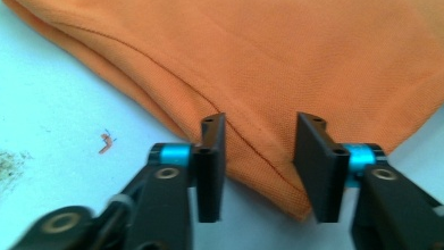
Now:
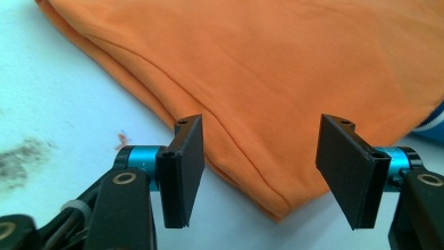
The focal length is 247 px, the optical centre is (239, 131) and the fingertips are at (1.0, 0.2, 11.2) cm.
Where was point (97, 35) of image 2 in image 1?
[64, 22]
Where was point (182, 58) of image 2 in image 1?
[166, 36]
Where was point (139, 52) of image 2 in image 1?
[114, 36]
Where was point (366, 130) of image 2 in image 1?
[399, 95]
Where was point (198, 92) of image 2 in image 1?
[187, 74]
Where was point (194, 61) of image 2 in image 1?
[181, 38]
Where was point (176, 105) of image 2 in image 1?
[163, 92]
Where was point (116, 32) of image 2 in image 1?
[86, 15]
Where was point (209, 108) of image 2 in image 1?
[202, 92]
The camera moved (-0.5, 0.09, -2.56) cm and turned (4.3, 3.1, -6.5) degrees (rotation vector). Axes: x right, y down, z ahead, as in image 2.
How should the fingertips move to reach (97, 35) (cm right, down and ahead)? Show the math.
Same point in image 1: (64, 22)
Lens distortion: small
Without the rotation = (64, 22) rotated by (-4.3, -3.1, 6.5) degrees = (62, 20)
Parallax in x = 62 - 97 = -35 px
Pixels from centre = 62 - 239 = -177 px
Depth = (focal length · move right - pixels from centre · move ahead) / parallax = (247 · (-0.5) - (-177) · (-2.56)) / (-35) = (-123.5 - 453.12) / (-35) = -576.62 / (-35) = 16.5 cm
Right of the camera = (x - centre x) · depth / focal length = (97 - 239) · 16.5 / 247 = -9.5 cm
Down from the camera = (y - centre y) · depth / focal length = (35 - 131) · 16.5 / 247 = -6.4 cm
From the fingertips = (right, down, depth) - fingertips = (-9.5, -6.4, 16.5) - (1.0, 0.2, 11.2) = (-10.5, -6.6, 5.3) cm
Would closing now pinch that exact spot? no
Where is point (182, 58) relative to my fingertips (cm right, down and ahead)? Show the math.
Same point in image 1: (166, 36)
Lens distortion: small
Without the rotation = (166, 36) rotated by (-4.3, -3.1, 6.5) degrees = (164, 47)
Parallax in x = 164 - 182 = -18 px
Pixels from centre = 164 - 239 = -75 px
Depth = (focal length · move right - pixels from centre · move ahead) / parallax = (247 · (-0.5) - (-75) · (-2.56)) / (-18) = (-123.5 - 192) / (-18) = -315.5 / (-18) = 17.5 cm
Right of the camera = (x - centre x) · depth / focal length = (182 - 239) · 17.5 / 247 = -4.0 cm
Down from the camera = (y - centre y) · depth / focal length = (58 - 131) · 17.5 / 247 = -5.2 cm
From the fingertips = (right, down, depth) - fingertips = (-4.0, -5.2, 17.5) - (1.0, 0.2, 11.2) = (-5.0, -5.4, 6.3) cm
Would closing now pinch that exact spot? no
